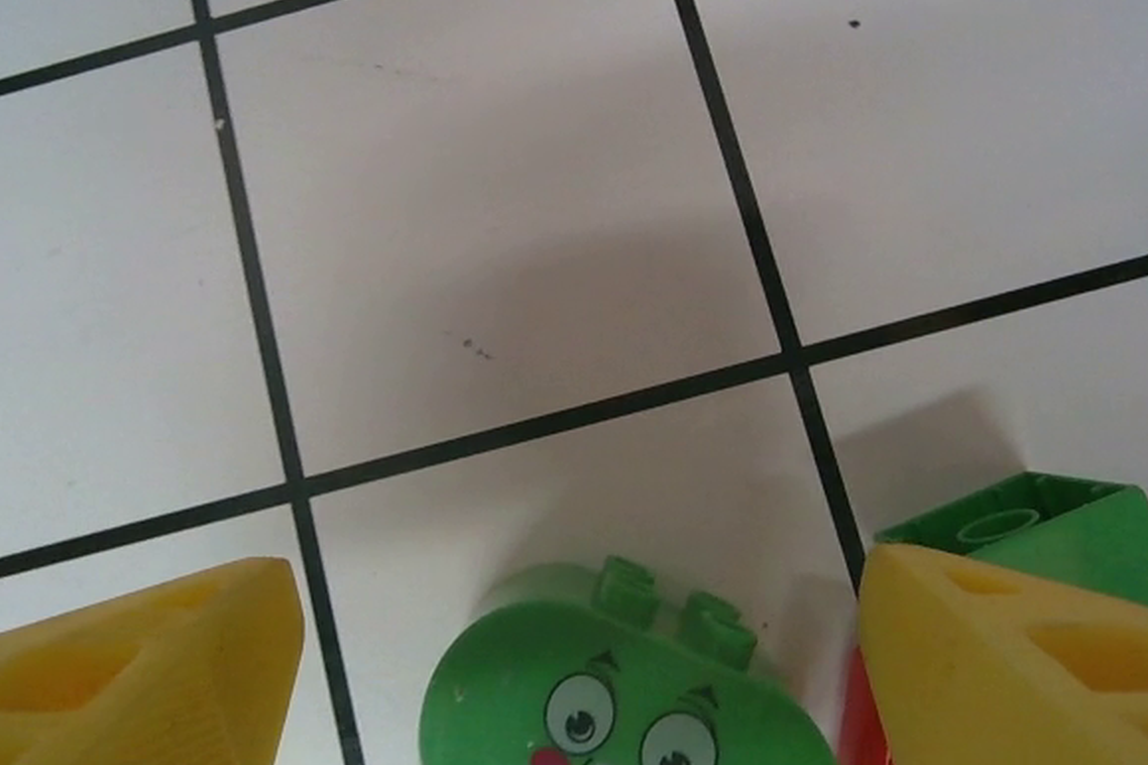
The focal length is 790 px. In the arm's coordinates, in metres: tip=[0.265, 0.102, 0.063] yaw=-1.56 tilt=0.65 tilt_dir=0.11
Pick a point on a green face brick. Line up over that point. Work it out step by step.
Green face brick: pixel (609, 704)
Going straight down, the gripper lands at: (596, 542)
Error right in the image ≈ 0.003 m
Error up in the image ≈ -0.020 m
Image right, in the arm's axes = (cos(yaw), sin(yaw)) = (cos(-1.56), sin(-1.56)) = (0.011, -1.000)
Image up, in the arm's axes = (-sin(yaw), cos(yaw)) = (1.000, 0.011)
Move = error right · image right + error up · image up = 0.003 · (0.011, -1.000) + (-0.020) · (1.000, 0.011) = (-0.020, -0.003) m
Target = tip + move = (0.265, 0.102) + (-0.020, -0.003) = (0.245, 0.099) m
Distance to move = √((-0.020)² + (-0.003)²) = 0.02022 m
Already lined up (within 0.02 m)? 0.02022 ≥ 0.02, so no
